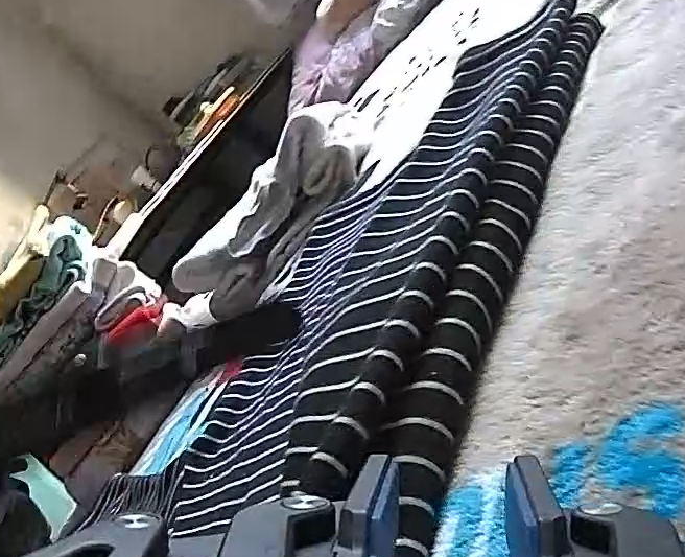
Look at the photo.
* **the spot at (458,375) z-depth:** 0.22 meters
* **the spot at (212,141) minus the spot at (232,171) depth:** -0.50 meters
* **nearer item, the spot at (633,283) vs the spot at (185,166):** The spot at (633,283)
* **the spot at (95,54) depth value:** 2.45 meters
